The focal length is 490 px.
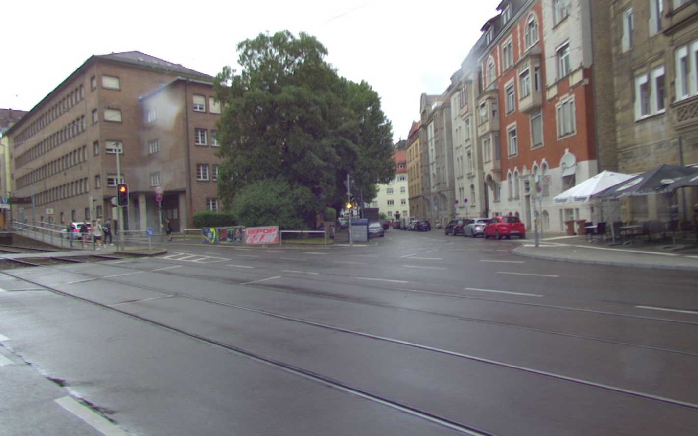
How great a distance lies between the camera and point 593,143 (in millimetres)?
28272

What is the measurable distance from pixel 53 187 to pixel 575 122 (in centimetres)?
6174

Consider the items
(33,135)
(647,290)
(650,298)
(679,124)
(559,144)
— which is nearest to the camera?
(650,298)

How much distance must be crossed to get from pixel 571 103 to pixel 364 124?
34566 mm

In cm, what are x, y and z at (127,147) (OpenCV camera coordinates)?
(-2350, -730, 5164)

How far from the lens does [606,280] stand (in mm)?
9834

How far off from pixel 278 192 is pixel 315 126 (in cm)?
576

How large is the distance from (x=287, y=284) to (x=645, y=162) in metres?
20.0

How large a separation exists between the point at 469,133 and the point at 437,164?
14044mm

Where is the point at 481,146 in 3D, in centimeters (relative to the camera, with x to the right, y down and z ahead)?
(1363, -721, 5015)

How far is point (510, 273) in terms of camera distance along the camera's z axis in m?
11.4

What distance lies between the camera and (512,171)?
4040 centimetres

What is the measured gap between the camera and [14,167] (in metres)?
79.4

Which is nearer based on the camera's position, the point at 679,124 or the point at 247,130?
the point at 679,124

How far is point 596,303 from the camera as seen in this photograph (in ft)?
23.7

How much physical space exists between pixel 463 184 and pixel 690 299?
160 ft

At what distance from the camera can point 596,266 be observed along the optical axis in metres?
12.2

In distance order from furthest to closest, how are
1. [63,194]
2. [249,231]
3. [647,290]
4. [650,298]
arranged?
[63,194]
[249,231]
[647,290]
[650,298]

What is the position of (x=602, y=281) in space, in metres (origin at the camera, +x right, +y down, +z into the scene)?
(5.05, 1.23, 9.77)

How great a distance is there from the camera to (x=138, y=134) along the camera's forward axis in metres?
52.5

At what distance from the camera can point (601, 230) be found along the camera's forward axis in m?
28.2

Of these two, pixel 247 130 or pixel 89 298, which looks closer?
pixel 89 298

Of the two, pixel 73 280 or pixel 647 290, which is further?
pixel 73 280
